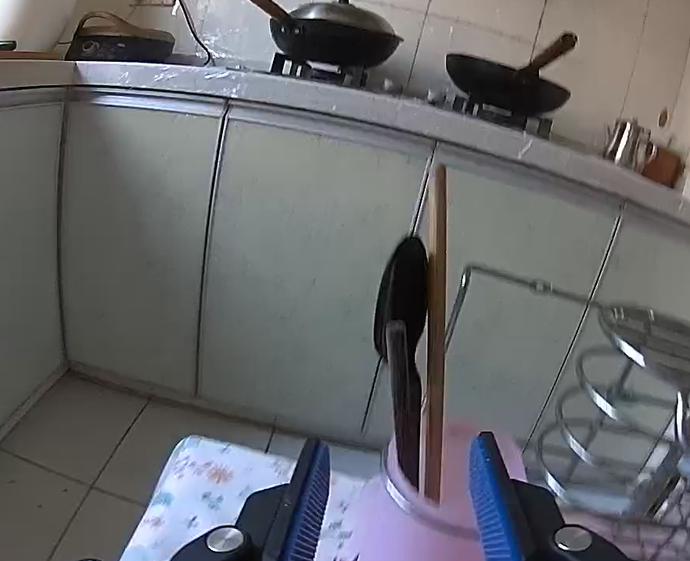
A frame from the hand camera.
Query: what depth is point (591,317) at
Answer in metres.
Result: about 0.911m
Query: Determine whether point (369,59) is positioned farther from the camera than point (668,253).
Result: yes
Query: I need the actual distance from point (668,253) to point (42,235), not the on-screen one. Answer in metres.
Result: about 1.322m
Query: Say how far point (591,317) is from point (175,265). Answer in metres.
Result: about 0.868m
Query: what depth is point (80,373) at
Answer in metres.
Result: about 1.086m
